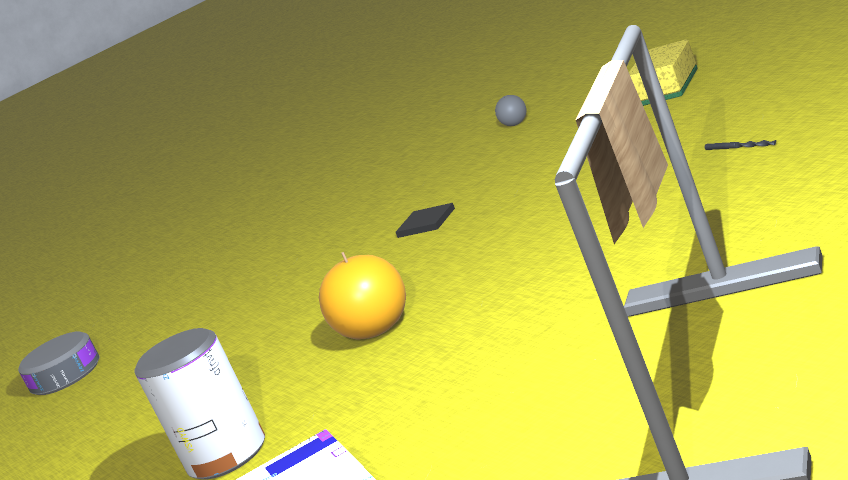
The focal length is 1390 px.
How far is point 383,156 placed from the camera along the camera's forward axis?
1880mm

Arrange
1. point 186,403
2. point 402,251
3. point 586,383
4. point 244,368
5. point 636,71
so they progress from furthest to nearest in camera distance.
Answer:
point 636,71 > point 402,251 > point 244,368 > point 186,403 > point 586,383

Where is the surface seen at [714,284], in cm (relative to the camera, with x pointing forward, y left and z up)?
(110.8, -23.2, -3.6)

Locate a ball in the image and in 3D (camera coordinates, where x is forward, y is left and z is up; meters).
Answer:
(510, 110), at (1.746, -0.109, 0.163)

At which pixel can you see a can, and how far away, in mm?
(200, 403), 1143 mm

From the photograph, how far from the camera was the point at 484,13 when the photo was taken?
2.483m

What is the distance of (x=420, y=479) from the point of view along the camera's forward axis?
103.1 centimetres

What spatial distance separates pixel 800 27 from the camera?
5.507 feet

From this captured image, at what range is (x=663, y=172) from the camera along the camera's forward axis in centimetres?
97.8

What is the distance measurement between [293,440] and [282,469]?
0.190 m

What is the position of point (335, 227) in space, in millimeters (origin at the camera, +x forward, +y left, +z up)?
(1675, 107, 15)

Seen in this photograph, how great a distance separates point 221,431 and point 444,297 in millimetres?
282

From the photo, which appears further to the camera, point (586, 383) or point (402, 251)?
point (402, 251)

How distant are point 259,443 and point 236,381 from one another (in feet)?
0.187

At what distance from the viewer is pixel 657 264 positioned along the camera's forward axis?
1215mm

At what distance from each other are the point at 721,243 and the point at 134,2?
3.295 metres

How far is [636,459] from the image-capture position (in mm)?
940

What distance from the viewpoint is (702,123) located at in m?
1.502

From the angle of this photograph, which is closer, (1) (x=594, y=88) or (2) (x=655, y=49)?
(1) (x=594, y=88)
